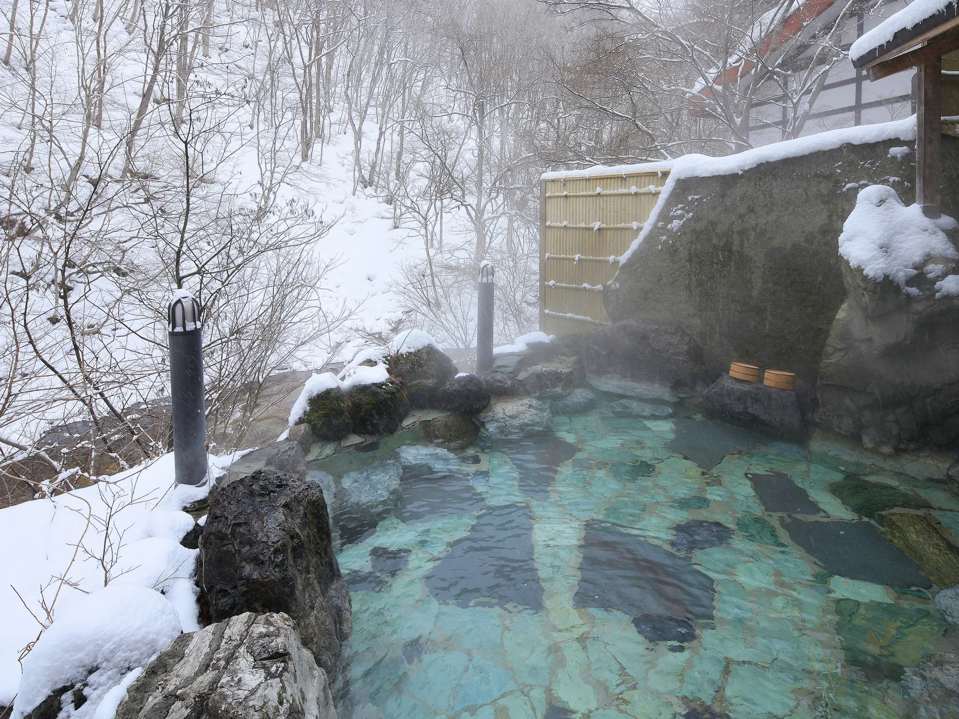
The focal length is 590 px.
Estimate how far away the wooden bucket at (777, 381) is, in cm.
601.6
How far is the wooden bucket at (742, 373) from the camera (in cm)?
639.8
